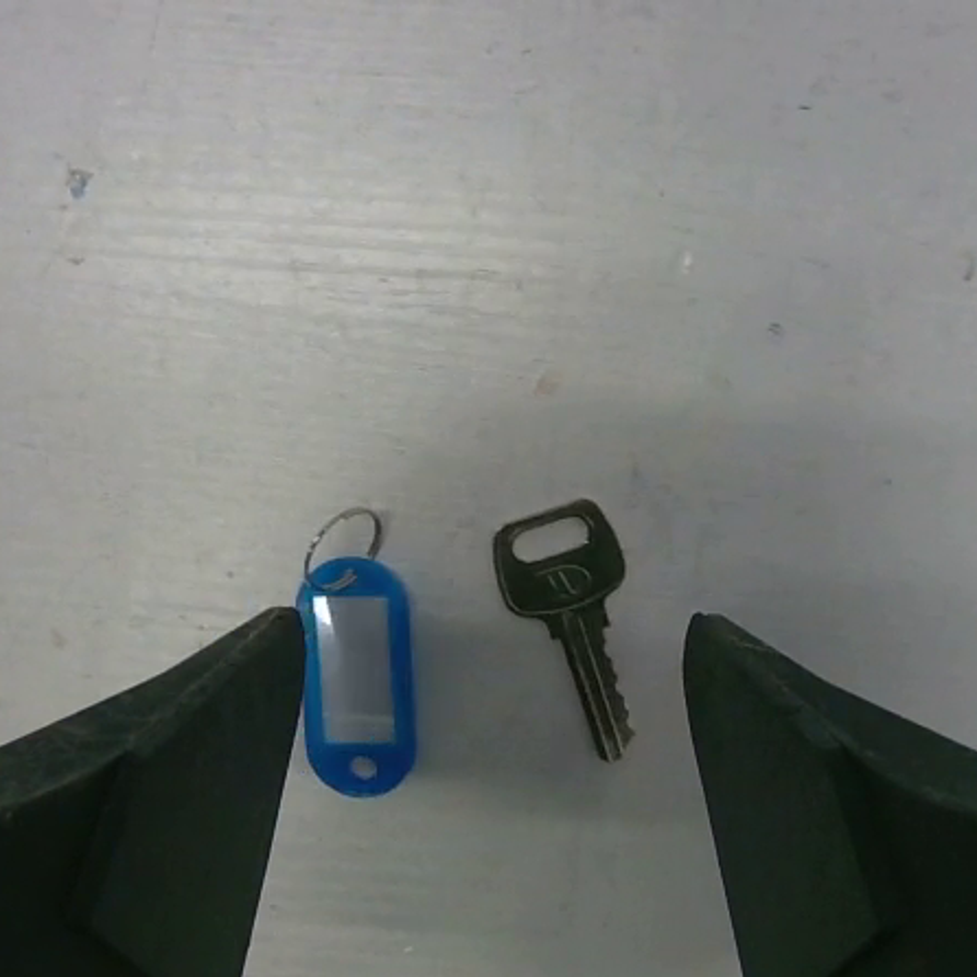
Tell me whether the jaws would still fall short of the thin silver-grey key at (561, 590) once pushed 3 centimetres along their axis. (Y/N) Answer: N.
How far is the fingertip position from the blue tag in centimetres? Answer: 4.1
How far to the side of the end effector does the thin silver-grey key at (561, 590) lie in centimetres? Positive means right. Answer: 1.3
